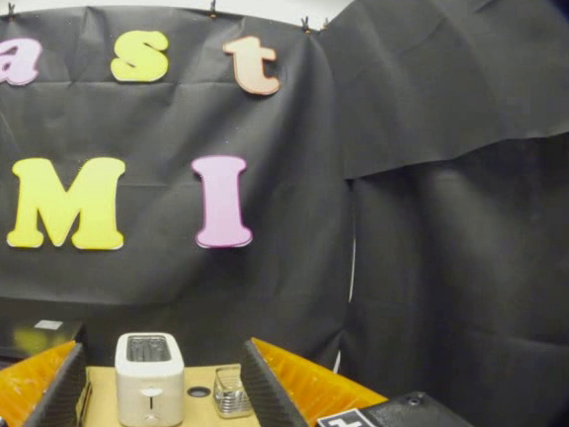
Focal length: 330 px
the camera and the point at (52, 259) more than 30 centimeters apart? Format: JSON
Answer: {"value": true}
